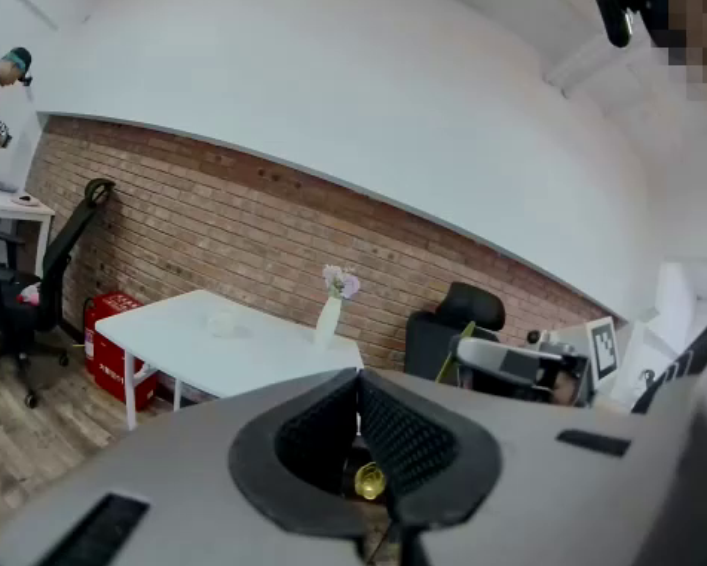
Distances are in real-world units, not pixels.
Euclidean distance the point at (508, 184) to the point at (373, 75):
86.8 cm
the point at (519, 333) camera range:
124.3 cm
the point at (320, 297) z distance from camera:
107.0 cm
